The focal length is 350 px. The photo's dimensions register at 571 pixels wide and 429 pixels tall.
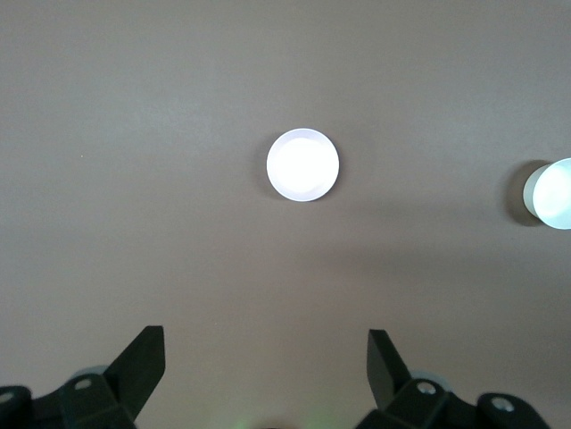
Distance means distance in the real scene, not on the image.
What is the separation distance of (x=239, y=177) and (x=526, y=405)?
560mm

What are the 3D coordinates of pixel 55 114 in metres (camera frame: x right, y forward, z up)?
(-0.413, 0.609, 0.184)

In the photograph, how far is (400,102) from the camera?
0.594 metres

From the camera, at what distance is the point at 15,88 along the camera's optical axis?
0.603 m

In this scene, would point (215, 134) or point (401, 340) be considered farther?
point (401, 340)

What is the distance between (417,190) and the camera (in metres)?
0.616

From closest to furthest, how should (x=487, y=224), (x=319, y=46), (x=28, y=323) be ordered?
(x=319, y=46) → (x=487, y=224) → (x=28, y=323)

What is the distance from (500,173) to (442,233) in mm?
145

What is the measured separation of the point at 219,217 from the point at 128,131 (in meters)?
0.221

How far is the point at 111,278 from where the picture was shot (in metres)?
0.653

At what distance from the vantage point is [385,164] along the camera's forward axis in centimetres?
61.1

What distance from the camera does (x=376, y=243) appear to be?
633mm

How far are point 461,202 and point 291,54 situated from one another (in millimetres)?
397

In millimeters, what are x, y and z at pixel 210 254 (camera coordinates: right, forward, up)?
(-145, 642, -67)

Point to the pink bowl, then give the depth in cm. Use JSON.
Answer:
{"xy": [304, 165], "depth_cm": 60.8}

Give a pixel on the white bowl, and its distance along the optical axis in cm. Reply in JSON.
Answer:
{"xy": [552, 192], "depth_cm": 59.8}

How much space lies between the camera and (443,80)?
0.587 m

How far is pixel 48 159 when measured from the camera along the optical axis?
62.1 cm

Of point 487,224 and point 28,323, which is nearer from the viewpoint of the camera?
point 487,224
